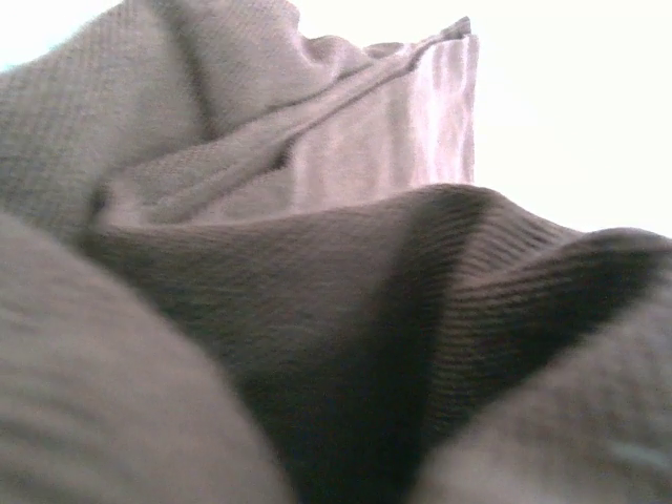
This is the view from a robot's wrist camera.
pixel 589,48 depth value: 39.2 centimetres.
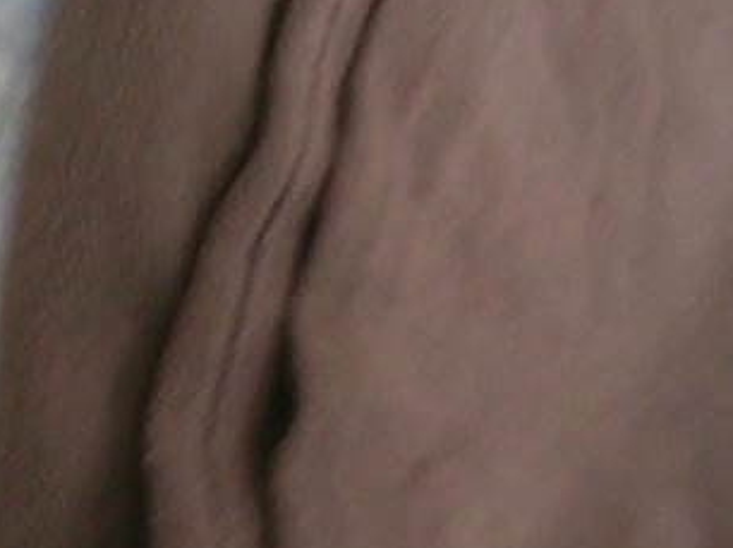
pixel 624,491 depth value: 21.2 centimetres.
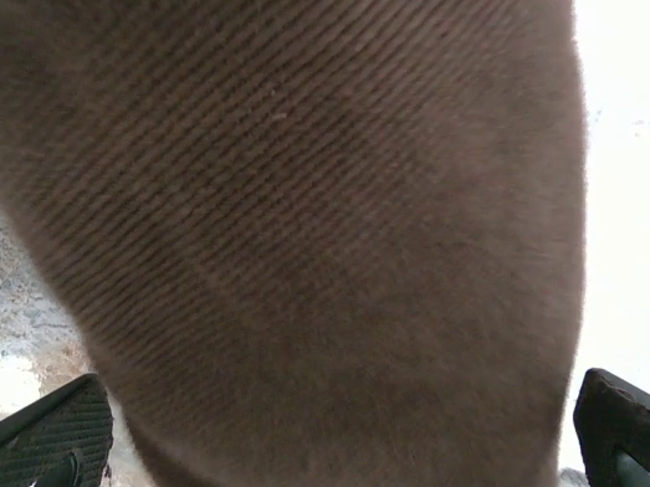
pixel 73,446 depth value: 8.5 centimetres.
